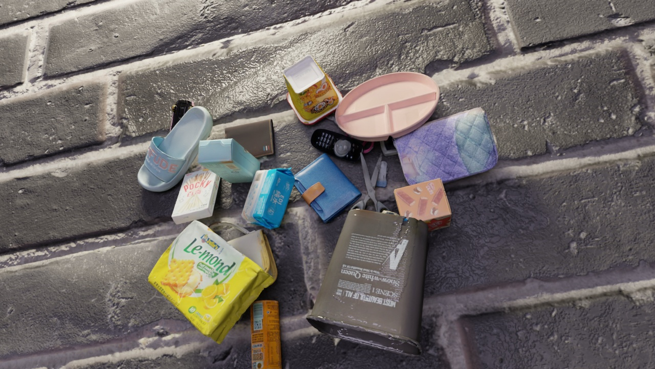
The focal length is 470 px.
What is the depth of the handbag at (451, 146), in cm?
97.2
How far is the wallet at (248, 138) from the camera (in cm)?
112.3
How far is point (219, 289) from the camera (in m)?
0.895
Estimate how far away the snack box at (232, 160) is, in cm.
102.3
